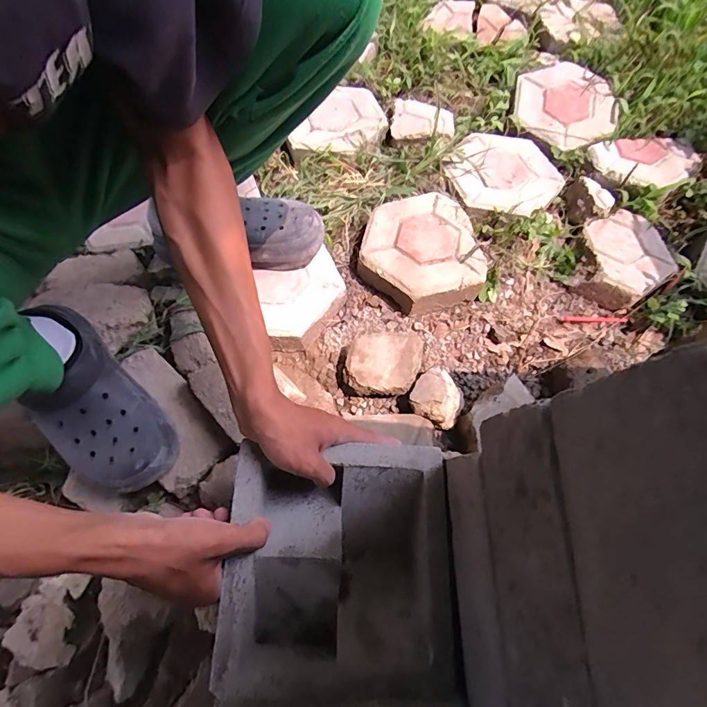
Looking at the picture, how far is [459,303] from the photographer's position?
63.0cm

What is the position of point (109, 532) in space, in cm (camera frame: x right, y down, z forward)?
(-17.4, 12.8, 28.3)

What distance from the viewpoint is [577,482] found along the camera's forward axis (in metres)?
0.17

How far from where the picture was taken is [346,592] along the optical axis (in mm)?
376

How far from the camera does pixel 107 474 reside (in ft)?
1.49

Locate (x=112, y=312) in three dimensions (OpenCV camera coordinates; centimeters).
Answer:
(-34.9, -5.9, 57.5)

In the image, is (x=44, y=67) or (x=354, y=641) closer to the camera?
(x=44, y=67)

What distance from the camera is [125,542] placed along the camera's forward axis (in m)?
0.28

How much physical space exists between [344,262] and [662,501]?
1.937ft

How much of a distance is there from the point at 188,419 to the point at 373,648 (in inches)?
13.92

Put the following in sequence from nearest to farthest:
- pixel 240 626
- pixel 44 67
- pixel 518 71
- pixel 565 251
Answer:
pixel 44 67 → pixel 240 626 → pixel 565 251 → pixel 518 71

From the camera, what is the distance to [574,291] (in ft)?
2.13

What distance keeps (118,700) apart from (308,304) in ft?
1.71

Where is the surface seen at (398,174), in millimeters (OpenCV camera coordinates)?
(83, -331, 734)

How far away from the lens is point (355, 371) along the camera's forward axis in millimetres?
550

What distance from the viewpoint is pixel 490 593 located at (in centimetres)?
27.2

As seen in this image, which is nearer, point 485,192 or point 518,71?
point 485,192

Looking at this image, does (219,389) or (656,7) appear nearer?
(219,389)

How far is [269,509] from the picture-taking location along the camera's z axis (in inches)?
15.18

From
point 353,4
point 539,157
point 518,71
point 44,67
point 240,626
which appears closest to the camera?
point 44,67

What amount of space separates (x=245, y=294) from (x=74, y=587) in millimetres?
436

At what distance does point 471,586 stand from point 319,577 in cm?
13.2

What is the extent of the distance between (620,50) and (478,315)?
665 millimetres
